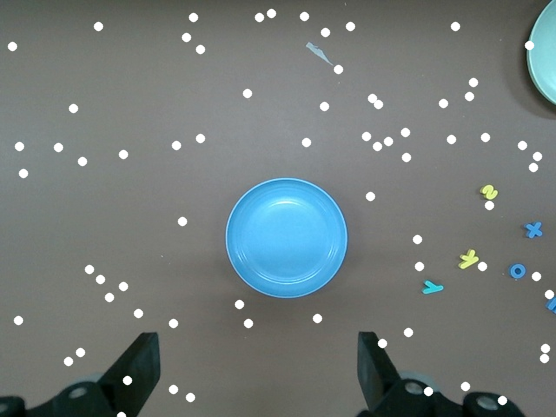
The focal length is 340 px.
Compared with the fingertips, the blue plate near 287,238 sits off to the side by 20 mm to the right.
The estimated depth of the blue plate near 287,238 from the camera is 564 mm.
